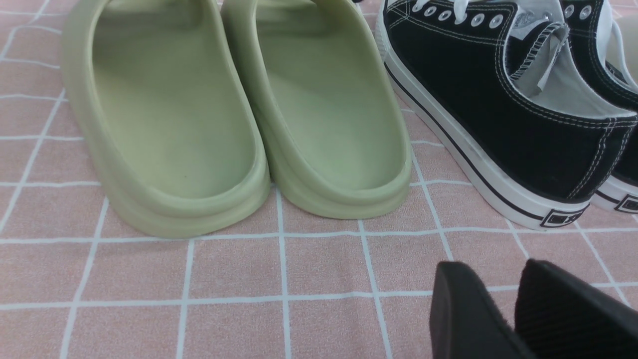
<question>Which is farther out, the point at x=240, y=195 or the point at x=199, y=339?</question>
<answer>point at x=240, y=195</answer>
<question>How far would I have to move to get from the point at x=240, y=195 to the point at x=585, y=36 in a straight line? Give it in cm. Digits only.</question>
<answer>23.6</answer>
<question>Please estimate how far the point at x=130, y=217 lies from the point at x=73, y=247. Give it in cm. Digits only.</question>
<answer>3.6</answer>
